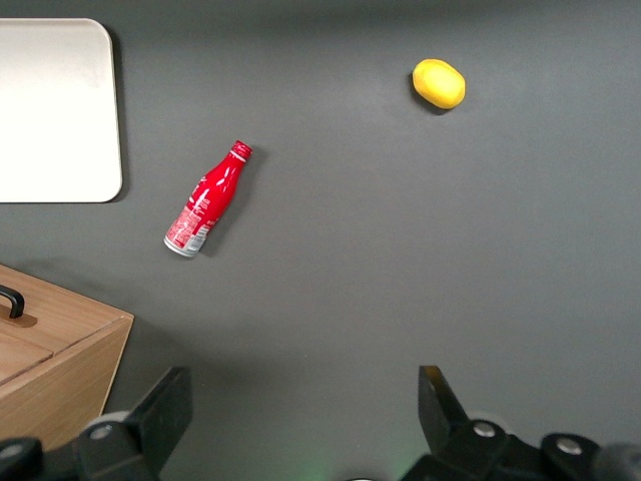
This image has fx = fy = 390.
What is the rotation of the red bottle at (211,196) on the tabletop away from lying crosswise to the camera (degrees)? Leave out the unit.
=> 55
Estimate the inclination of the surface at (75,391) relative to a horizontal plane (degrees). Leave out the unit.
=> 87
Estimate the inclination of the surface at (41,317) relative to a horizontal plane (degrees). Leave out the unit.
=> 87
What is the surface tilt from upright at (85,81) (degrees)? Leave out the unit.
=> 89
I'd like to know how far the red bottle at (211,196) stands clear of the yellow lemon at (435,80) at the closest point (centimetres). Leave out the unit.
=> 24.8
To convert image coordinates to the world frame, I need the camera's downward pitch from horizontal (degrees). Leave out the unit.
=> 83
